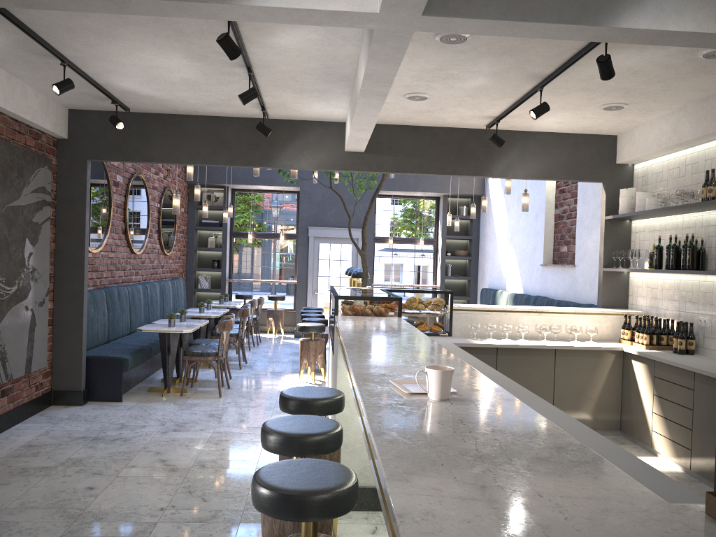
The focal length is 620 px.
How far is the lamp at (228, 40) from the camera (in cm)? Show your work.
Edges: (228, 21), (240, 55)
Real size ≈ 21.1 cm
Size in the image = √((240 - 228)² + (55 - 21)²) = 36 px
Depth = focal length · real size / size in the image = 620 · 21.1 / 36 = 363.4 cm
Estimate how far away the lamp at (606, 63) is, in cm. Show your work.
Edges: (605, 42), (613, 77)
Real size ≈ 21.5 cm
Size in the image = √((613 - 605)² + (77 - 42)²) = 36 px
Depth = focal length · real size / size in the image = 620 · 21.5 / 36 = 370.3 cm
